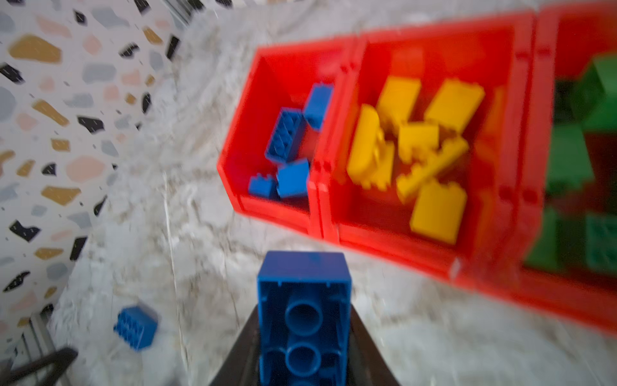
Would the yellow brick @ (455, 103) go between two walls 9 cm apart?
Yes.
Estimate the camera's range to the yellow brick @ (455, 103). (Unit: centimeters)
19.0 cm.
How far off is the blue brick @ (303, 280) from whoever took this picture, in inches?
2.7 in.
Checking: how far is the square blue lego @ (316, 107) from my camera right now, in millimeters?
251 mm.
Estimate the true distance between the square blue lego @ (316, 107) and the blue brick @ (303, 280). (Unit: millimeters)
217 mm.
